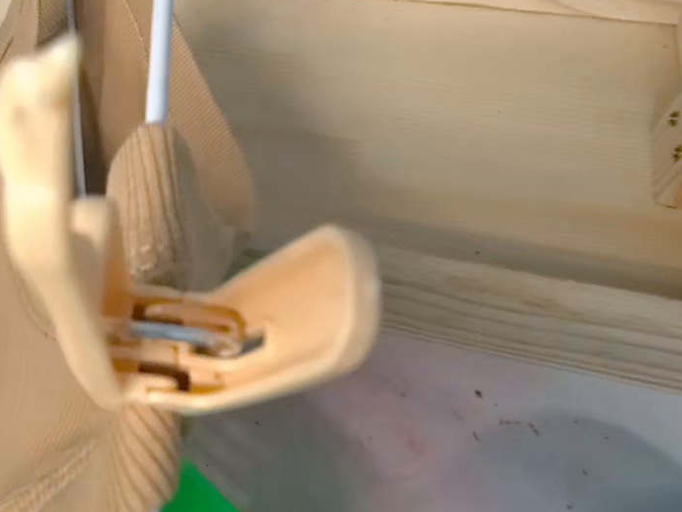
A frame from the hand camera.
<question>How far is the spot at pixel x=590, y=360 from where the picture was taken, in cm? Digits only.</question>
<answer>35.4</answer>
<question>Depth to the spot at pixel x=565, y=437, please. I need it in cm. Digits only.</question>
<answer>35.1</answer>
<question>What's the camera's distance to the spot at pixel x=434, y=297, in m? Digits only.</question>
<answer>0.329</answer>
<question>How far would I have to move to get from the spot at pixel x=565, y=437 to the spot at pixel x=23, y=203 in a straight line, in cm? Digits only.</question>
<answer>32.7</answer>
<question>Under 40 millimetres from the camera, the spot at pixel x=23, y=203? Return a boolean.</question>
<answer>False</answer>
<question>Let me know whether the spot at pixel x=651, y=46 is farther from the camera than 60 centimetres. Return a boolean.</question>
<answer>False</answer>
